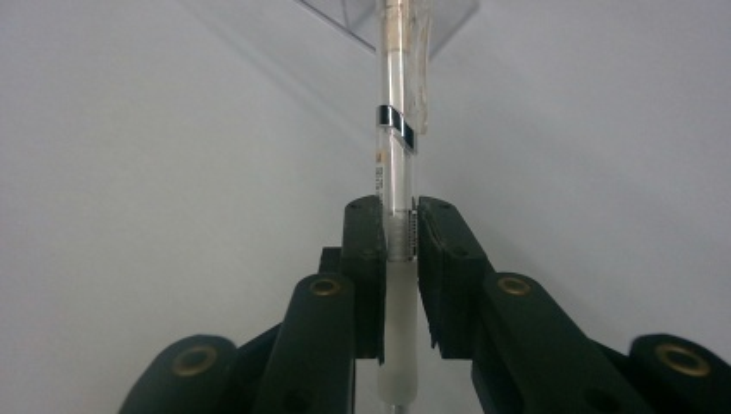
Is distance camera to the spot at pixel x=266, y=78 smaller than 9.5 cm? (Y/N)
N

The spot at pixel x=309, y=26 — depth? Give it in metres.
Roughly 0.197 m.

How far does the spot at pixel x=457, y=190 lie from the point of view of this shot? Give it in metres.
Around 0.163 m.

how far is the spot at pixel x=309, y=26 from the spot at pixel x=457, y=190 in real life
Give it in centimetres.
The distance is about 11.7 cm.

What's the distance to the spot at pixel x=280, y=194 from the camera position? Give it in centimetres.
I'd estimate 17.1 cm.

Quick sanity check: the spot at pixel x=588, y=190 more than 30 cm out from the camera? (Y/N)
N

